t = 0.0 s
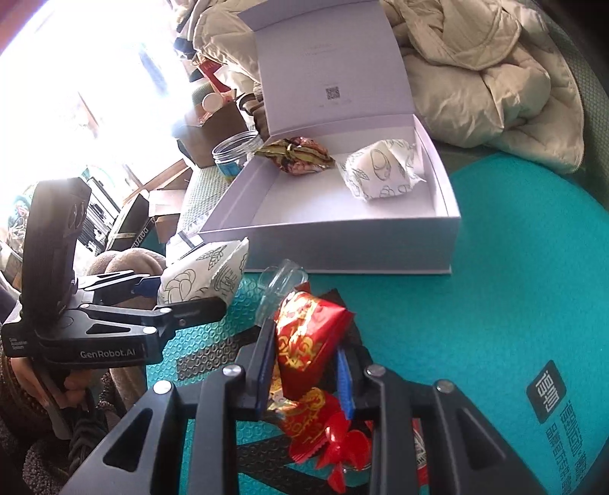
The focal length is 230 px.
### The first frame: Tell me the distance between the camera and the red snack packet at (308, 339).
Around 3.8 inches.

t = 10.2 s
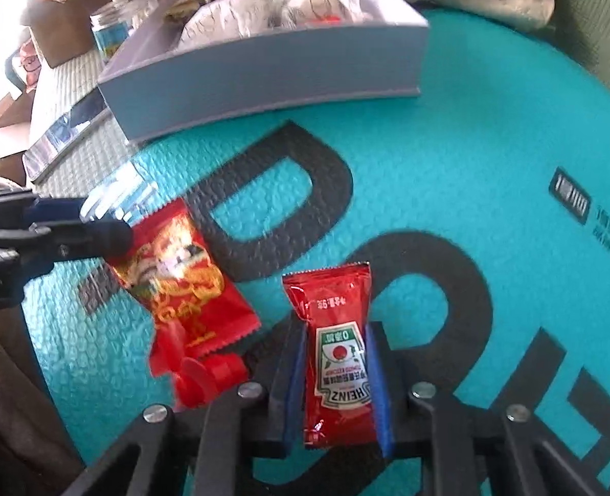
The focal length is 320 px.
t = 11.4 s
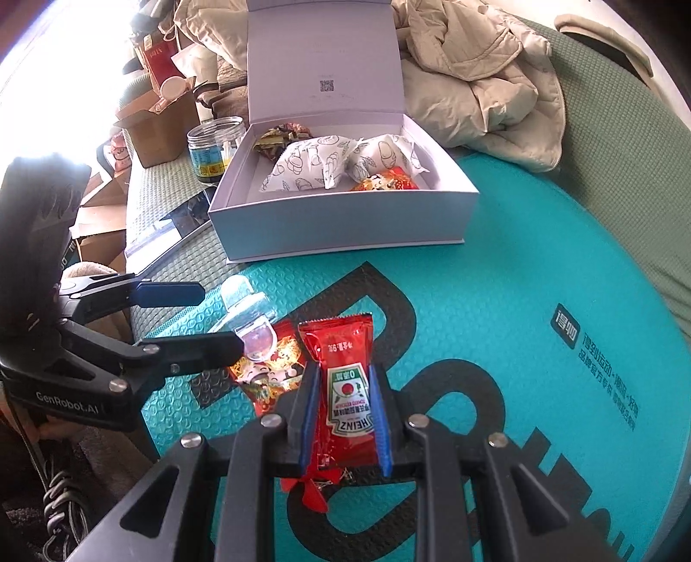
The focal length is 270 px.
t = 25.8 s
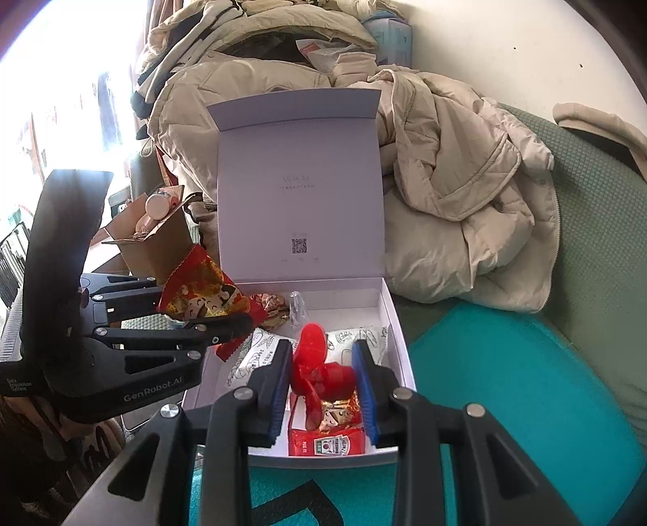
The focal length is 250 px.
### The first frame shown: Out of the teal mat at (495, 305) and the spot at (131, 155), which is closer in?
The teal mat at (495, 305).

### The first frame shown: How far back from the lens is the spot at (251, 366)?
Around 3.2 inches.

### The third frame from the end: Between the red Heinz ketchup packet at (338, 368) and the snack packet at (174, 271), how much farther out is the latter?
Around 1.5 inches.

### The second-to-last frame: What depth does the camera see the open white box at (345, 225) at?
Around 8.3 inches.

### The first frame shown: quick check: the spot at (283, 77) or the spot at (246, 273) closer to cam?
The spot at (246, 273).

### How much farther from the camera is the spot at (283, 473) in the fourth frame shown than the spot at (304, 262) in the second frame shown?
1.5 inches.

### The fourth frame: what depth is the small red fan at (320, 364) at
Around 4.2 inches.

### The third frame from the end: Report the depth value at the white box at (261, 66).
Around 6.9 inches.

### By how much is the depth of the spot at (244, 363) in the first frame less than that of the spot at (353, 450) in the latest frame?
4.5 inches.

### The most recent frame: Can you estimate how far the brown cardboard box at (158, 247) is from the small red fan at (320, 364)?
Around 16.9 inches.

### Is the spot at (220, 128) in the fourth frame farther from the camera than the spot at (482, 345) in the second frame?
Yes.

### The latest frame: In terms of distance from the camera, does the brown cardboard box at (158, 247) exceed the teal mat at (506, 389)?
Yes.

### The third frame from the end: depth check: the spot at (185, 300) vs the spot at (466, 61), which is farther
The spot at (466, 61).

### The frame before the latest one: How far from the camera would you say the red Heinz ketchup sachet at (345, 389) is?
Around 3.9 inches.

